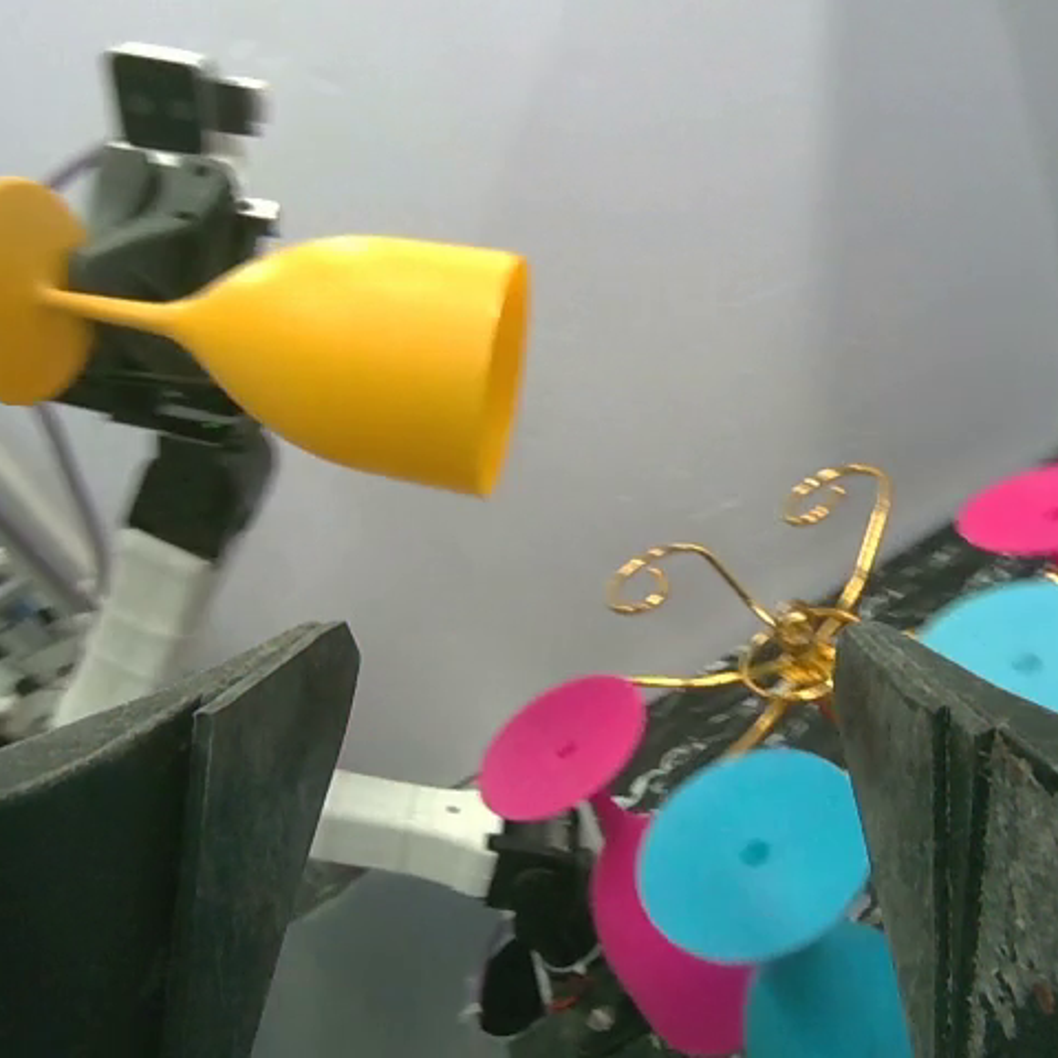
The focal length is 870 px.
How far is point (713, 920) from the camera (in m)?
0.252
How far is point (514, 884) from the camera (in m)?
0.621
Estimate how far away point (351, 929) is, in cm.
85.5
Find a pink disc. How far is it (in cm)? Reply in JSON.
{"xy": [571, 739], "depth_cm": 35.6}
